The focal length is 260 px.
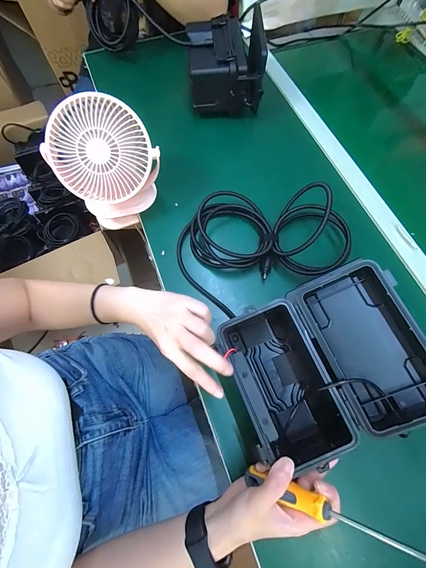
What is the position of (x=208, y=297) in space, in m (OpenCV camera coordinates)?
(-0.008, 0.021, 0.428)

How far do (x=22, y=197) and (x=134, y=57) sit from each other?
2.727 feet

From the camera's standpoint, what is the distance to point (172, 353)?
30.1 centimetres

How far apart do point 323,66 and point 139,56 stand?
23.05 inches

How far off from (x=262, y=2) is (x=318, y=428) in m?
0.88

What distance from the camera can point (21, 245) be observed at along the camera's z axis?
1001 mm

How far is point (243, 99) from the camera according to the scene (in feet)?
1.64

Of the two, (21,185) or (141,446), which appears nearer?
(141,446)

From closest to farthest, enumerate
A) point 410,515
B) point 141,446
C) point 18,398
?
point 18,398 < point 410,515 < point 141,446

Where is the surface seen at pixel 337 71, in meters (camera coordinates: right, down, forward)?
(0.406, -0.695, 0.815)

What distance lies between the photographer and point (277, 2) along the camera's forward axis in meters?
0.60

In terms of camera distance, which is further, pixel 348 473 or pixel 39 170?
pixel 39 170

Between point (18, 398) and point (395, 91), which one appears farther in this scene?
point (395, 91)

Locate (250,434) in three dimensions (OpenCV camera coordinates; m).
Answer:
(0.049, 0.193, 0.347)

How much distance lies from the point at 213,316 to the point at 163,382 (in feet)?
0.62

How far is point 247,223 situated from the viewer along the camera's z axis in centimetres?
46.2

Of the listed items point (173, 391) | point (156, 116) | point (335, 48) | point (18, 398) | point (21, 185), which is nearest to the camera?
point (18, 398)

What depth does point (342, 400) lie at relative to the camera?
0.29 m

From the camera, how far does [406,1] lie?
0.66m

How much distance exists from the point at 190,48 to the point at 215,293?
494mm

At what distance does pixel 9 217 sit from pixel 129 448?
0.99 m

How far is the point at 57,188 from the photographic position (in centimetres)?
100.4

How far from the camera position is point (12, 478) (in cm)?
20.9
